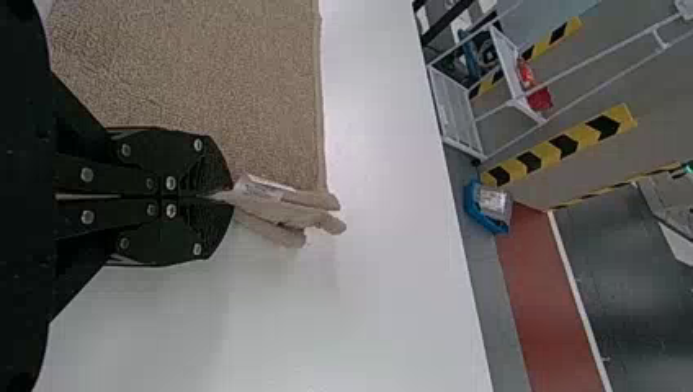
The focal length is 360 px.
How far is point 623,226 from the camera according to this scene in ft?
12.77

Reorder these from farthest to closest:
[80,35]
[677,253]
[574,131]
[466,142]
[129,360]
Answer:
[677,253], [466,142], [574,131], [80,35], [129,360]

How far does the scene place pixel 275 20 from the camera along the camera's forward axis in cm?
30.7

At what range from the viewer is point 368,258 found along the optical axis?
276 millimetres

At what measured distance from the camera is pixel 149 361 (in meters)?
0.17

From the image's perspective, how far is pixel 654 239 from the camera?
4572mm

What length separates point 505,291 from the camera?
6.358 feet

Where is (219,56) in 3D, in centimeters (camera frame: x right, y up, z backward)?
(-9.7, 10.2, -26.0)

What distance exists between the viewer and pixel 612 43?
1753mm

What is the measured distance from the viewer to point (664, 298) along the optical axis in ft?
12.31

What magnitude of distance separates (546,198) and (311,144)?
248.8cm

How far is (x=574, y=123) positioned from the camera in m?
1.80

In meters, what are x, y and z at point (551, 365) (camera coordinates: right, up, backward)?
(1.107, -0.946, -1.948)

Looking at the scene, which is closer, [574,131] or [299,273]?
[299,273]

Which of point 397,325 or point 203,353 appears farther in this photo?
point 397,325

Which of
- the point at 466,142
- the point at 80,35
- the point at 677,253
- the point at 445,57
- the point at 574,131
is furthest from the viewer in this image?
the point at 677,253

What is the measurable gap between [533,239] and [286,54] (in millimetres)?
2492

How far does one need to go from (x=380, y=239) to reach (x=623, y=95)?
1.91 m

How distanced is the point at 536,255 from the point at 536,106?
41.30 inches

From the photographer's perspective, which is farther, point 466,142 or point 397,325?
point 466,142

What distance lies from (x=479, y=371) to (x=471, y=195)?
1748mm

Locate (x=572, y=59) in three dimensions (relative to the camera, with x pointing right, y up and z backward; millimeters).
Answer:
(1190, 727, -1894)

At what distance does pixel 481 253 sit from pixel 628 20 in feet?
4.44
